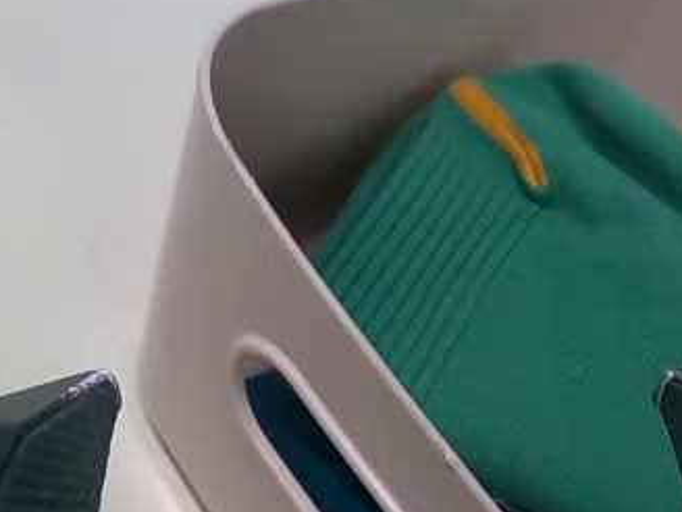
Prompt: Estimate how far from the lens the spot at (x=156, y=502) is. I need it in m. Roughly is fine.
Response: Roughly 0.18 m

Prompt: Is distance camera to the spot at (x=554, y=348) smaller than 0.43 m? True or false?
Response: True

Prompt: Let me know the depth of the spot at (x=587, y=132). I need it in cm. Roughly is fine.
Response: Roughly 22 cm

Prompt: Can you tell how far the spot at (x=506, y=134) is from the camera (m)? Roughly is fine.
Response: Roughly 0.21 m

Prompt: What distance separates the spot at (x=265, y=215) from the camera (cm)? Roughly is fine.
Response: Roughly 11 cm

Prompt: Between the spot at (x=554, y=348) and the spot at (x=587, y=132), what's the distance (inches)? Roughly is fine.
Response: Roughly 3 in

